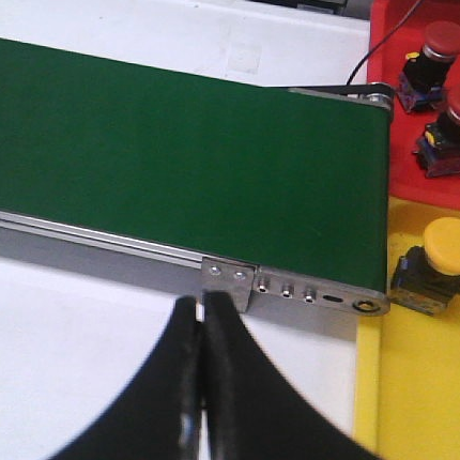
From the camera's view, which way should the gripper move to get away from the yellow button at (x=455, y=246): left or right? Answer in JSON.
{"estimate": "left"}
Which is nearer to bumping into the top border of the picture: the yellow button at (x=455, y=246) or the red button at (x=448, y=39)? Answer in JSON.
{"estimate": "the red button"}
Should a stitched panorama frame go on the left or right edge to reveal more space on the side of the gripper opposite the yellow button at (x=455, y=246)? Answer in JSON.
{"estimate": "left"}
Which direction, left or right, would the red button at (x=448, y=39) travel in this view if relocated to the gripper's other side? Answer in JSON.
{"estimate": "left"}
